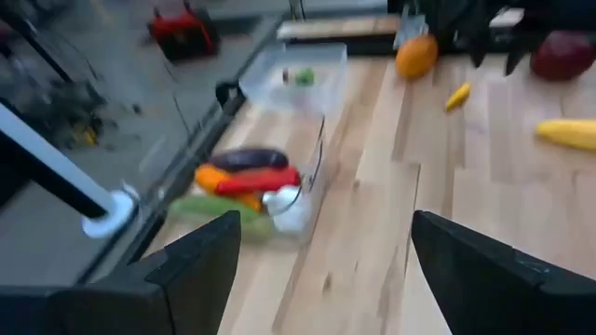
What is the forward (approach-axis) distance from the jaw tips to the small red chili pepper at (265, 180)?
That'd be 293 millimetres.

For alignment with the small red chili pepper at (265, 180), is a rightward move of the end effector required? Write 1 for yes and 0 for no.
0

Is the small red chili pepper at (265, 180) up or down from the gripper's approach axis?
Move the gripper down.

